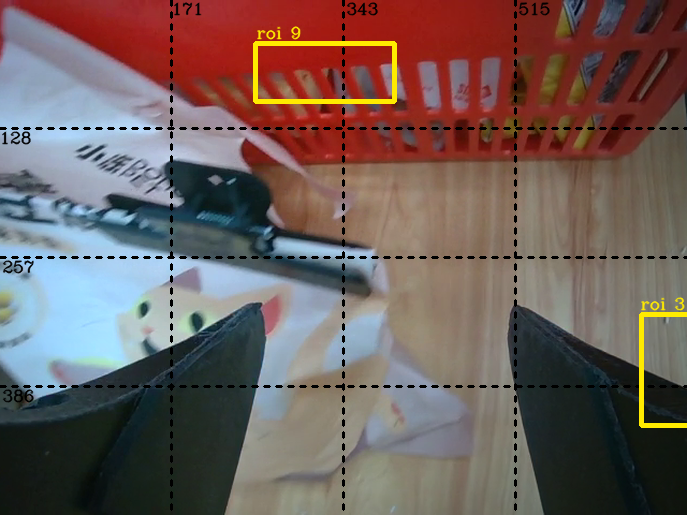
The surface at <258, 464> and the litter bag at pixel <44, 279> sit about 12.5 centimetres from each other.
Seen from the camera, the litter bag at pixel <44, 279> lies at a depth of 21.3 centimetres.
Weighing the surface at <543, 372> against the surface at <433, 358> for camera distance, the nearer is the surface at <543, 372>.
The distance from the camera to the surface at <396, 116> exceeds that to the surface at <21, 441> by 20.6 centimetres.
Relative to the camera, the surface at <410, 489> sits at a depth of 25.3 centimetres.
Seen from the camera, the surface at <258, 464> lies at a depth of 21.9 centimetres.
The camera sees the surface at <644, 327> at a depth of 24.6 centimetres.
